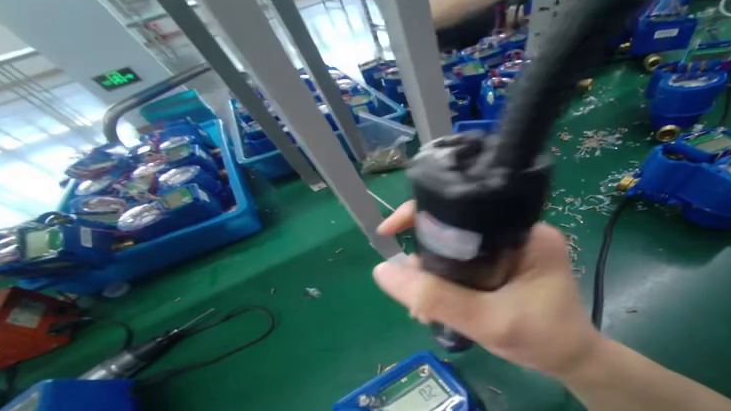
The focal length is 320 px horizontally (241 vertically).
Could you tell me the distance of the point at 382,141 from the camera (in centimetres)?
68.7

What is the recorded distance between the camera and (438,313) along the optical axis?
3.97 inches

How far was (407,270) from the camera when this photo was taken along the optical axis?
0.12 metres

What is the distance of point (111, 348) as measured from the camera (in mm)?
467

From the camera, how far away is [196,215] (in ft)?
1.86

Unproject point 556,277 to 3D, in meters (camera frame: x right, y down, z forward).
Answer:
(0.078, 0.038, 0.113)

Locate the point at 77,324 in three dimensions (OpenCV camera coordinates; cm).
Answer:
(-43.3, 24.8, 53.4)

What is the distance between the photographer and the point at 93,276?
0.56 m

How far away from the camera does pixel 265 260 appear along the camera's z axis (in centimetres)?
57.1

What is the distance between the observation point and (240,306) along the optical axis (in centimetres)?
49.3

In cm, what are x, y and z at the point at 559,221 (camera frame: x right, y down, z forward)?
(28.2, 2.9, 42.3)

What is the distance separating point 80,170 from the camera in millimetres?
754
